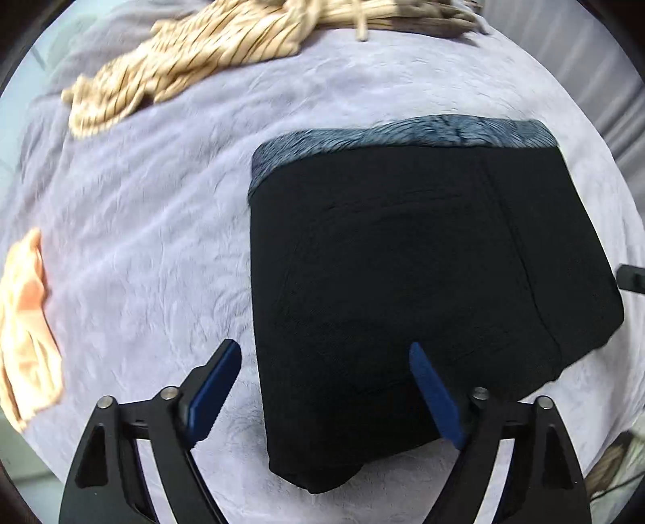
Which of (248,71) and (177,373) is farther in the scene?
(248,71)

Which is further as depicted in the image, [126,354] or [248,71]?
[248,71]

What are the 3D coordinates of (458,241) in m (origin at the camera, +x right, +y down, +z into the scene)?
(0.086, -0.023, 0.142)

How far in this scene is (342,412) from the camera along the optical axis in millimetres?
122

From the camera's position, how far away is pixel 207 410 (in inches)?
2.70

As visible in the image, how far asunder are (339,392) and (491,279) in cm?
11.8

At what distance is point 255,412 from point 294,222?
0.433 feet

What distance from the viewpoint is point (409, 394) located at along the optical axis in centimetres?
11.8

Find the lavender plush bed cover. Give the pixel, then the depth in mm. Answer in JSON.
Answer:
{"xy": [153, 226], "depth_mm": 186}

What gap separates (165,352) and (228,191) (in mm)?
141

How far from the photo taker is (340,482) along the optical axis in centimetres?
11.6

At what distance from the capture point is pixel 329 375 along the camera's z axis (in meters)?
0.130

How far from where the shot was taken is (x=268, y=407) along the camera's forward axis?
0.131 m

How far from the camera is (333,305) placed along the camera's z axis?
0.141m

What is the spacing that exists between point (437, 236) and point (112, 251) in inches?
11.38

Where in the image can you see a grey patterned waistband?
[430,132]

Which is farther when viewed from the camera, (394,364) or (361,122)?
(361,122)

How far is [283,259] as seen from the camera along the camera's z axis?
0.497ft

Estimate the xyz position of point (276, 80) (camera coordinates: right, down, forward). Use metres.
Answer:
(-0.055, -0.229, 0.218)
